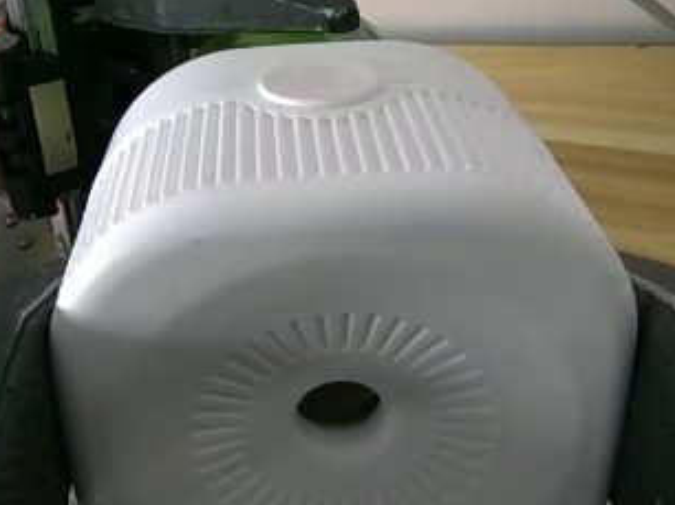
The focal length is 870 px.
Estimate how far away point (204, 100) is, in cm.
9.5
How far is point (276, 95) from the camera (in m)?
0.092
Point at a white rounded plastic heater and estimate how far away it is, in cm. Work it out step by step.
Position in the image: (345, 327)
Edge pixels: (61, 293), (623, 395)
Size in pixels = sqrt((623 - 61)^2 + (395 - 293)^2) = 571 px
Physical size: about 5.5 cm
Depth = focal length * physical size / size in pixels = 870 * 5.5 / 571 = 8.4 cm
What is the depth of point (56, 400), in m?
0.084
